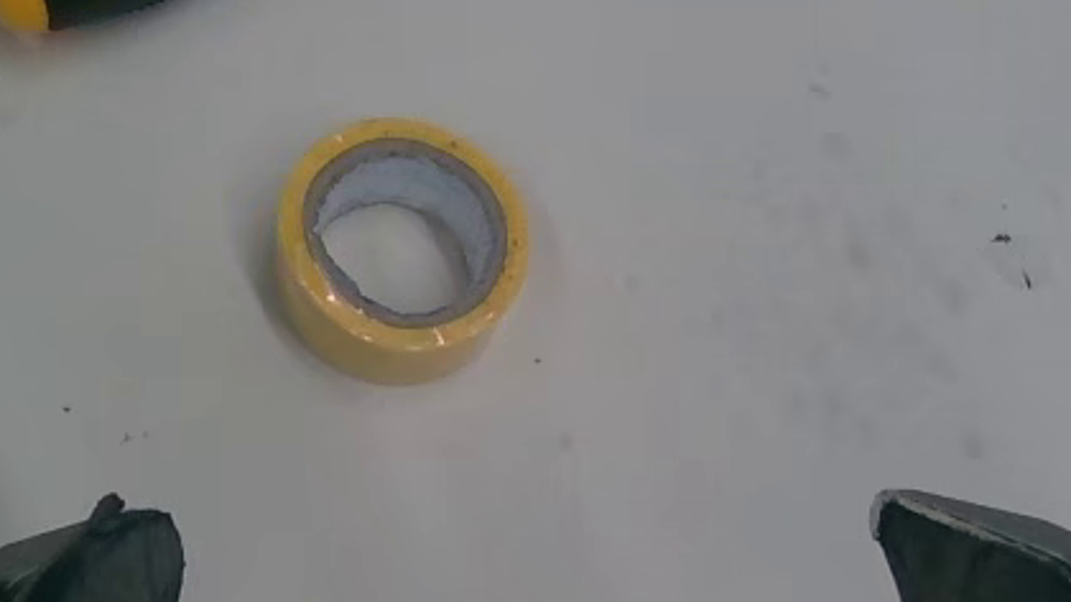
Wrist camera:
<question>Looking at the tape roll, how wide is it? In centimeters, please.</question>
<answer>approx. 4.5 centimeters</answer>
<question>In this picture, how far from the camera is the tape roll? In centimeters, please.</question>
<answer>approx. 19.0 centimeters</answer>
